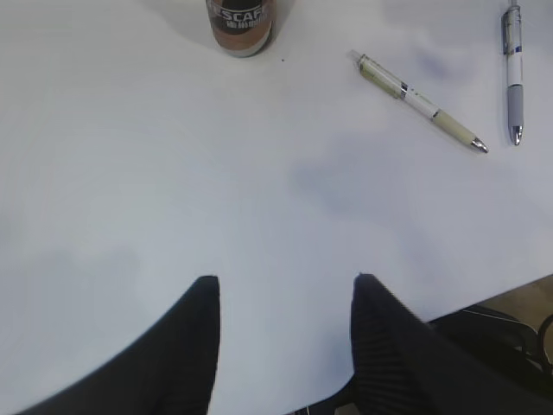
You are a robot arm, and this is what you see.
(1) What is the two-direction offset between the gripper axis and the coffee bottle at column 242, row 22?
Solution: 3.2 cm to the left / 7.8 cm up
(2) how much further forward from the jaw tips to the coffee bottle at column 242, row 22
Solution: 26.2 cm
